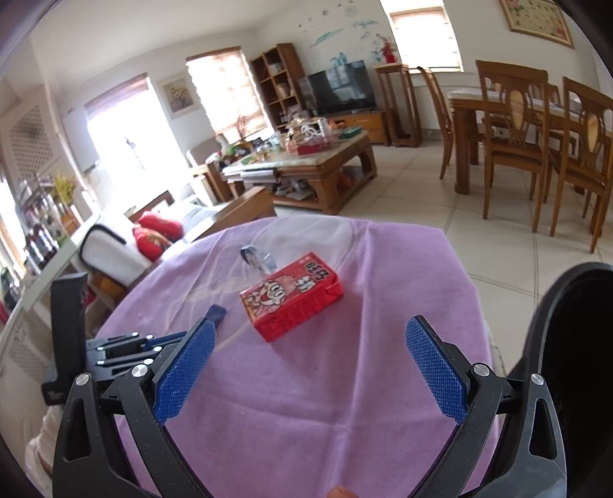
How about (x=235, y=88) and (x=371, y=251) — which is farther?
(x=235, y=88)

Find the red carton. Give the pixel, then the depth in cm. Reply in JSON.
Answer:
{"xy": [291, 299], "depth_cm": 20.8}

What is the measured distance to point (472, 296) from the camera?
0.542 ft

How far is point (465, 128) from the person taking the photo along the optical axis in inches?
48.40

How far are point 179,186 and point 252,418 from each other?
3587 millimetres

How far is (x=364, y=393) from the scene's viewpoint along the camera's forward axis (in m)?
0.14

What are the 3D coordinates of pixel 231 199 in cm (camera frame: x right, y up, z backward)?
(-94.8, 71.8, -283.4)

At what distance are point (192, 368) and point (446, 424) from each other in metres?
0.15

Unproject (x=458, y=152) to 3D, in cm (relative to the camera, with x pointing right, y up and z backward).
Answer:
(112.7, 77.3, -137.7)

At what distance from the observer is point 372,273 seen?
0.23 m

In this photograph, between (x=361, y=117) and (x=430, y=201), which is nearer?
(x=430, y=201)

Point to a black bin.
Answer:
(575, 345)

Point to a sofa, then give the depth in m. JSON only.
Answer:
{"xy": [115, 253], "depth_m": 0.744}

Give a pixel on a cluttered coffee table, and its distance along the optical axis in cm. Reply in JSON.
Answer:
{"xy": [307, 161], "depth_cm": 161.5}

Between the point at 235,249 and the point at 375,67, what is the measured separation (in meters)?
3.09

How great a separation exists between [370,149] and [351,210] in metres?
0.72

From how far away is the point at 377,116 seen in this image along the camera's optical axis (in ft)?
8.54

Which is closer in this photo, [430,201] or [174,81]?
[430,201]

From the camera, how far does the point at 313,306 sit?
217mm

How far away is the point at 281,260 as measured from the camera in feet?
0.97

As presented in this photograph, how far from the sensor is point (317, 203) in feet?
6.01
